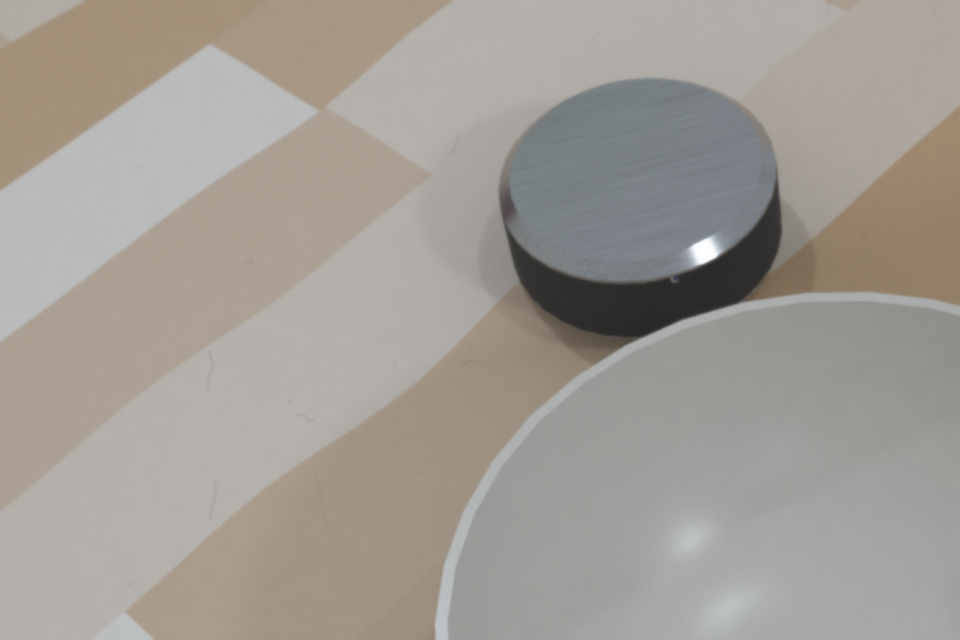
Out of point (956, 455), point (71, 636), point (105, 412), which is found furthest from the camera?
point (105, 412)

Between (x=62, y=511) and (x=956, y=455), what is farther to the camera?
(x=62, y=511)

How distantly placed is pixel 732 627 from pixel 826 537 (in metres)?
0.04

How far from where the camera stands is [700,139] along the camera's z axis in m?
0.65

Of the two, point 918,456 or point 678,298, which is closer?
point 918,456

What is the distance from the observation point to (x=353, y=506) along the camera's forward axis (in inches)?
24.56

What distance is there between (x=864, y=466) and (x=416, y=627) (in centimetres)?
13.1

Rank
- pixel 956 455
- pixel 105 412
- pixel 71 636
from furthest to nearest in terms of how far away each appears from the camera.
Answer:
1. pixel 105 412
2. pixel 71 636
3. pixel 956 455

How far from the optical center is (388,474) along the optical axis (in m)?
0.63

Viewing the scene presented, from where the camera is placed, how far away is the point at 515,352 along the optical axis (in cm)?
65.1

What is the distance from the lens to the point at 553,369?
25.36 inches

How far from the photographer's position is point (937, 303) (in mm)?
549

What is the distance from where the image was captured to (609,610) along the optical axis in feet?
1.85

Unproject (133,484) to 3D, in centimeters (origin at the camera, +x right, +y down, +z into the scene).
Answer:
(-10.5, 5.0, 64.3)

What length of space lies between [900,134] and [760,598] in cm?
18.3

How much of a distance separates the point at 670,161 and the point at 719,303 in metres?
0.05

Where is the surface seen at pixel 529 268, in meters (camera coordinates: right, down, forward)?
(0.015, -0.016, 0.643)

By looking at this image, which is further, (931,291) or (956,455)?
(931,291)

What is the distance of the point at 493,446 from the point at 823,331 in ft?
0.38

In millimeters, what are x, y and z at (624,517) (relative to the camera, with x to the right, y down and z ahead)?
(39, 53, 571)

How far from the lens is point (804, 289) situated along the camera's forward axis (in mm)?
648

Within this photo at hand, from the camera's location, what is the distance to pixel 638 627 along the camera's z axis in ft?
1.86

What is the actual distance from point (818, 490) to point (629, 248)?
94 mm
